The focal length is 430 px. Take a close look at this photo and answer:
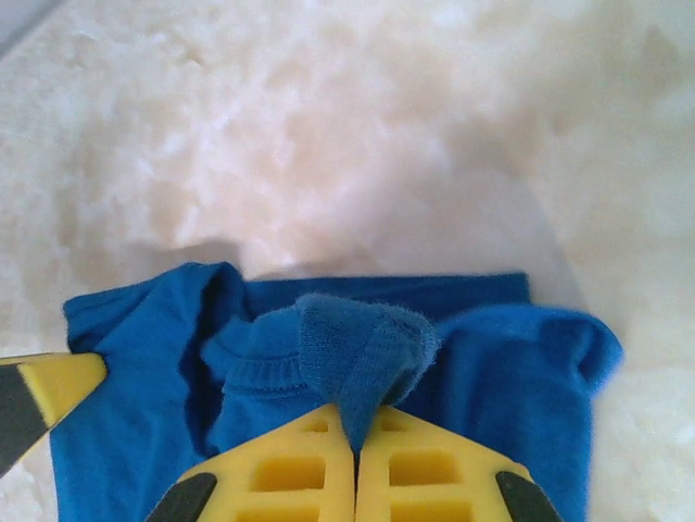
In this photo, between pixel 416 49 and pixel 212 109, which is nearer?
pixel 416 49

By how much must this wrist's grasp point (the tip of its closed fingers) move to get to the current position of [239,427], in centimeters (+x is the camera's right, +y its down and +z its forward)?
(-4.3, 2.9, 7.4)

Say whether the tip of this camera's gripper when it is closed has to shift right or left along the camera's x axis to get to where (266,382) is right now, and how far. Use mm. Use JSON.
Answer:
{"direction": "left", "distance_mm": 31}

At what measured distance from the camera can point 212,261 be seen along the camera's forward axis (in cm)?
24.2

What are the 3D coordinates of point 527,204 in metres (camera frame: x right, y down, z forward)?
(0.064, -0.022, 0.151)

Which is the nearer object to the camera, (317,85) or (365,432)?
(365,432)

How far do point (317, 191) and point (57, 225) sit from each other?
273mm

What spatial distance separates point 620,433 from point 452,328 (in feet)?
0.20

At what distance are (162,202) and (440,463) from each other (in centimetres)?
25.3

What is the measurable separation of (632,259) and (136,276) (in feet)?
0.90

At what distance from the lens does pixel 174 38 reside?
275mm

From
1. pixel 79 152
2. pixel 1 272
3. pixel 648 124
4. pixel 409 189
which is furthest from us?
pixel 1 272

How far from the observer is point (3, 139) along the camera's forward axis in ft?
1.41

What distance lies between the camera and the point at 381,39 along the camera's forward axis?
18.8cm

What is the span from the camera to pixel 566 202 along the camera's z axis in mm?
144

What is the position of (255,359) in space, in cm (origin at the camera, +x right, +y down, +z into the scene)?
(-3.7, 3.8, 17.3)

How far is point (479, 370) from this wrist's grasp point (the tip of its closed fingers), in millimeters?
66

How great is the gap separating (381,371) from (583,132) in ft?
0.37

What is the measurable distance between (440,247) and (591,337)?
0.06m

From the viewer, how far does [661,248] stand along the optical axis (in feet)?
0.42

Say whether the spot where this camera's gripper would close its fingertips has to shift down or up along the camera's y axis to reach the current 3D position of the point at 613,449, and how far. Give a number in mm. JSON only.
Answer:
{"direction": "down", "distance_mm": 23}

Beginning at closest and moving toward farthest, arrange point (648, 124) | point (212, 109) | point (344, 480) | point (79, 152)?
1. point (344, 480)
2. point (648, 124)
3. point (212, 109)
4. point (79, 152)

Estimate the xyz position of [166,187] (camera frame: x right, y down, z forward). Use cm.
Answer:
(-11.5, -4.9, 27.0)

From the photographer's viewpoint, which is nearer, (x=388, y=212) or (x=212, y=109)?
(x=388, y=212)

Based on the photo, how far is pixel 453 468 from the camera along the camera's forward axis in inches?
2.63

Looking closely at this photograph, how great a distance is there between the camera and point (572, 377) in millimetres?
130

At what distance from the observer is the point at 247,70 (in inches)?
9.26
